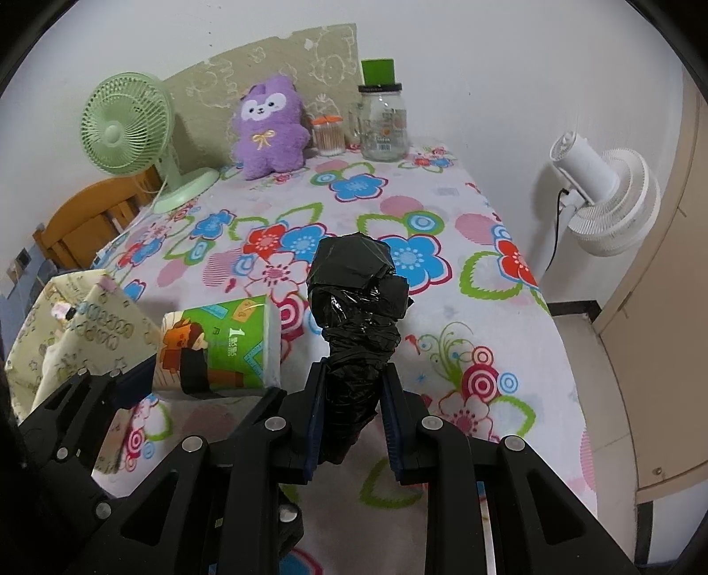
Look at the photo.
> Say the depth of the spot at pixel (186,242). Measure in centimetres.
33.7 centimetres
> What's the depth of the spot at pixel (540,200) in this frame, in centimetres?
57.7 centimetres
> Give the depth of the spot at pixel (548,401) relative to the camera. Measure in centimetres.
14.8 centimetres
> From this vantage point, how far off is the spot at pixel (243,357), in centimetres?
12.1 centimetres
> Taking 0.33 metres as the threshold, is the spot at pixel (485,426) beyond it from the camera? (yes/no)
No
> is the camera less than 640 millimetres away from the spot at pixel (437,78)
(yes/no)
Yes
